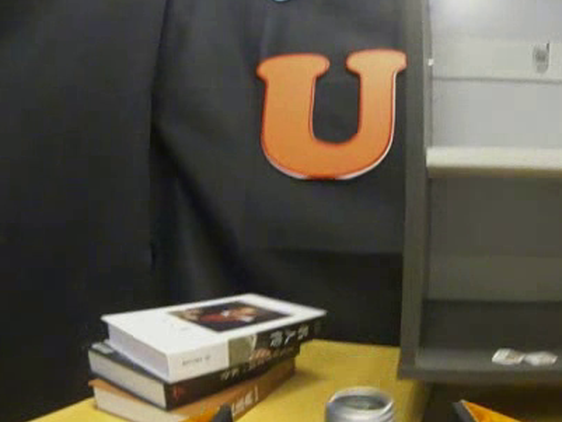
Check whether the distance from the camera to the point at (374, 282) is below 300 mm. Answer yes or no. no
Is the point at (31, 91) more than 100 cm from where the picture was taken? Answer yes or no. no
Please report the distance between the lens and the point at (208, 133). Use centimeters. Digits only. 91.4
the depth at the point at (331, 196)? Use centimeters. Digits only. 81.1
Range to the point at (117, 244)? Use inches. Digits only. 34.7
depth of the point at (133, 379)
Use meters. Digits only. 0.459
